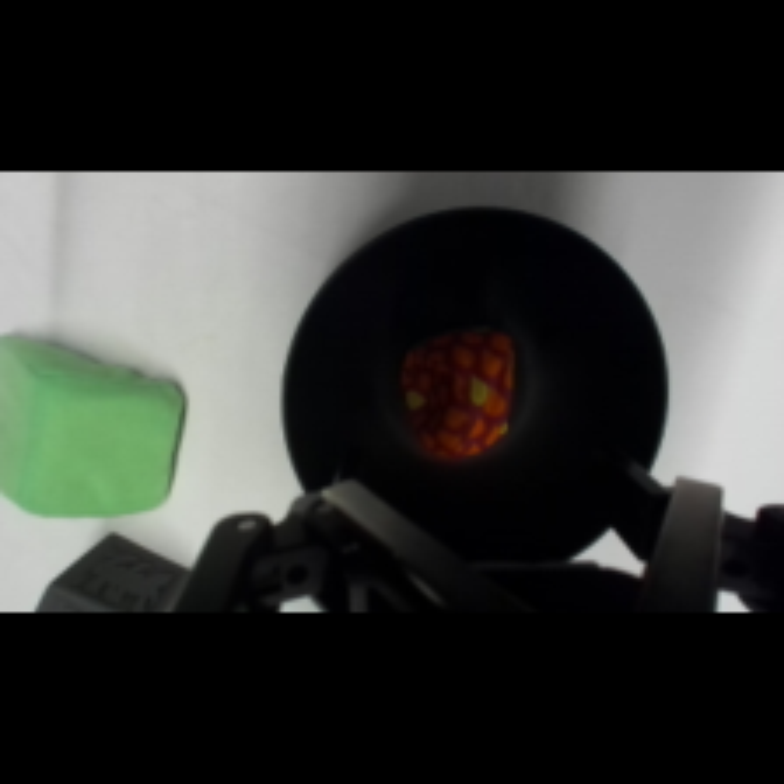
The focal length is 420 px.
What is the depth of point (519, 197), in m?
0.23
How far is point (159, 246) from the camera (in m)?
0.23
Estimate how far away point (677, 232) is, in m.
0.24
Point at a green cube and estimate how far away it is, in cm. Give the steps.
Position in the image: (78, 435)
Edge pixels: (92, 362), (92, 516)
Size in the image = 516 − 362 = 154 px
True size ≈ 8.2 cm
Distance from the camera = focal length × true size ÷ size in the image = 420 × 8.2 ÷ 154 = 22.4 cm
